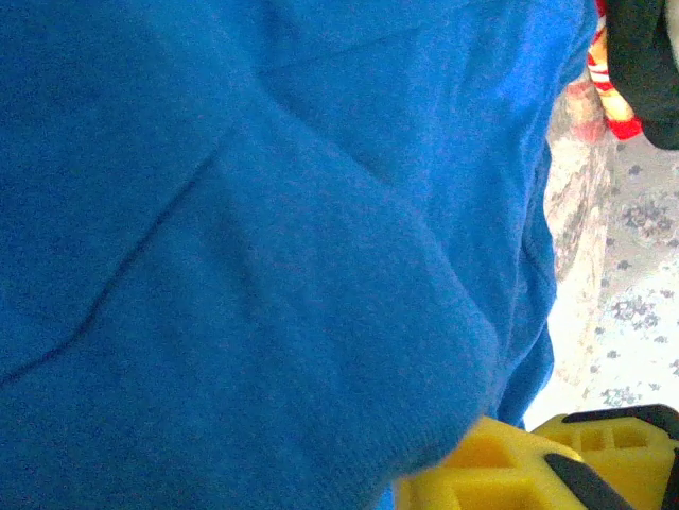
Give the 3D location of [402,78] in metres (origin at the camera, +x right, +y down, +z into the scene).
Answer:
(0.013, -0.041, 0.096)

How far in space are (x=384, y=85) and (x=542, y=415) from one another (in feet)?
0.994

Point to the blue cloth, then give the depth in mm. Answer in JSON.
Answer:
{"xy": [265, 213], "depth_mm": 66}

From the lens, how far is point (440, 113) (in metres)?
0.109

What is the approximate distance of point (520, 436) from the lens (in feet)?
0.222

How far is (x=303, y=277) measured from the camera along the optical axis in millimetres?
66

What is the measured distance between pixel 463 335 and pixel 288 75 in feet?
0.188

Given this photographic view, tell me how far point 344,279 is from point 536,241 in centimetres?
18.0

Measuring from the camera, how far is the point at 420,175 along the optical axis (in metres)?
0.103

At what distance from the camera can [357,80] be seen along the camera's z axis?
89 millimetres

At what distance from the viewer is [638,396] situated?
502 millimetres

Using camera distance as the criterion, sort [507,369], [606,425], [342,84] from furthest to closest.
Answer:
[507,369], [606,425], [342,84]

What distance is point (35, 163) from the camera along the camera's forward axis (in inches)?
2.06

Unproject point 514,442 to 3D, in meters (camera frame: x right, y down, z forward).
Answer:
(0.027, 0.030, 0.066)

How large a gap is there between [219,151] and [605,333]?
58.7 centimetres

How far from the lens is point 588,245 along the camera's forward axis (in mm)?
374

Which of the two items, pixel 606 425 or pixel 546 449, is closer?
pixel 546 449

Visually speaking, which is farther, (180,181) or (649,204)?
(649,204)
